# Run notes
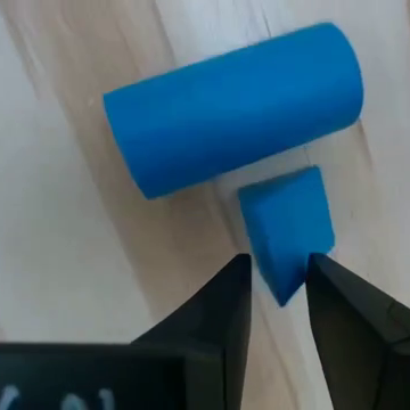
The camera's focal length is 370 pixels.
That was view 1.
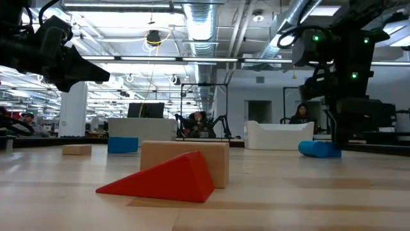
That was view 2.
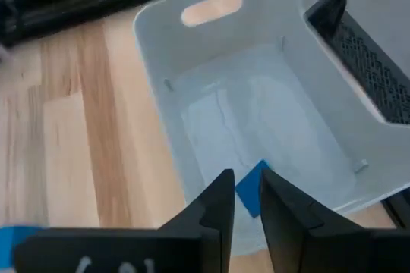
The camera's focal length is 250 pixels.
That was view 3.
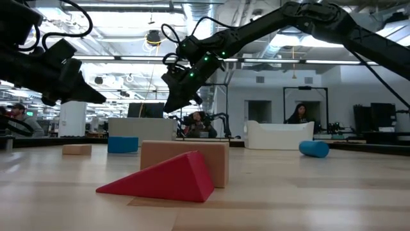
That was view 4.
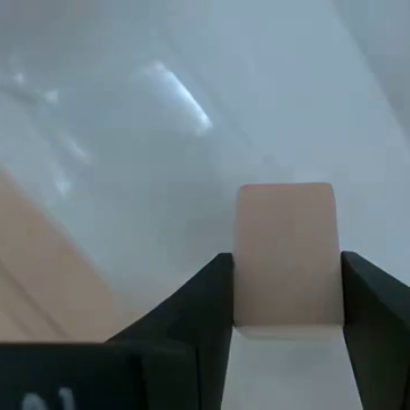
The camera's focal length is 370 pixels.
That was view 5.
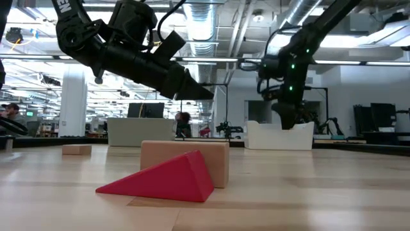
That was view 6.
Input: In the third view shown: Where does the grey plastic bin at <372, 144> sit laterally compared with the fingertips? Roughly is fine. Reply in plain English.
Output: Maybe 10 cm right.
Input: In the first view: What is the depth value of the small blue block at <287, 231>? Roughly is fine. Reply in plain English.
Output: I'd say 11 cm.
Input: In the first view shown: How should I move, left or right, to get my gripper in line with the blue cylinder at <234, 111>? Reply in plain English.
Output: Should be left.
